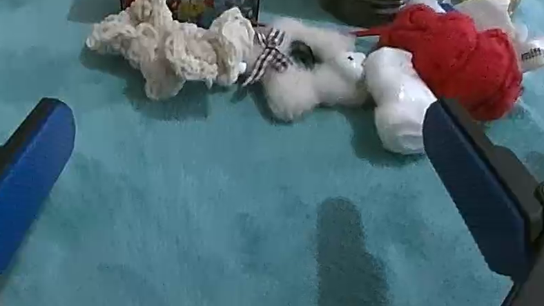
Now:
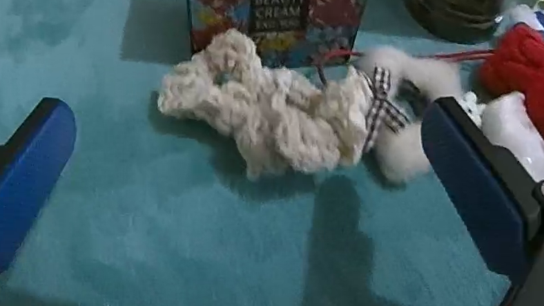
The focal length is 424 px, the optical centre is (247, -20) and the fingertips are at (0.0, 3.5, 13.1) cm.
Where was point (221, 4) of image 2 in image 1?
out of view
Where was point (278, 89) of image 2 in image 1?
[181, 31]
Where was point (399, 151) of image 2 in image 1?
[282, 88]
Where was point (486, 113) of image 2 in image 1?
[366, 62]
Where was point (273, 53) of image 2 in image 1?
[188, 17]
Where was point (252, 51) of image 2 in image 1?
[163, 2]
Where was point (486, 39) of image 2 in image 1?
[389, 22]
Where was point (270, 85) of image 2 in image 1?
[176, 28]
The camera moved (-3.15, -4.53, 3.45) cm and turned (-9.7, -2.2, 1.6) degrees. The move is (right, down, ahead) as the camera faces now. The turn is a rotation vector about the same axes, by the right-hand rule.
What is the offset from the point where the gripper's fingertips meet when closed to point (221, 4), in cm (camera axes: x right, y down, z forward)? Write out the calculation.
Match in image 1: out of view, so can't triangulate
Estimated depth ≈ 15.4 cm
Right of the camera = (x − centre x) × depth / focal length = (221 − 247) × 15.4 / 424 = -0.9 cm
Down from the camera = (y − centre y) × depth / focal length = (4 − (-20)) × 15.4 / 424 = 0.9 cm
From the fingertips = (right, down, depth) − fingertips = (-0.9, 0.9, 15.4) − (0.0, 3.5, 13.1) = (-0.9, -2.6, 2.3) cm
Between the fingers? no
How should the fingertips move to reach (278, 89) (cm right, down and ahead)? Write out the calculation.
Match in image 1: (181, 31)
Lens distortion: small
Without the rotation = (181, 31) rotated by (9.7, 2.2, -1.6) degrees = (198, -40)
Parallax in y = -40 − 89 = -129 px
Pixels from centre = -40 − (-20) = -20 px
Depth = (focal length × move down − pixels from centre × move ahead) / parallax = (424 × (-4.53) − (-20) × 3.45) / (-129) = (-1920.72 − (-69)) / (-129) = -1851.72 / (-129) = 14.4 cm
Right of the camera = (x − centre x) × depth / focal length = (278 − 247) × 14.4 / 424 = 1.1 cm
Down from the camera = (y − centre y) × depth / focal length = (89 − (-20)) × 14.4 / 424 = 3.7 cm
From the fingertips = (right, down, depth) − fingertips = (1.1, 3.7, 14.4) − (0.0, 3.5, 13.1) = (1.1, 0.2, 1.3) cm
Between the fingers? maybe
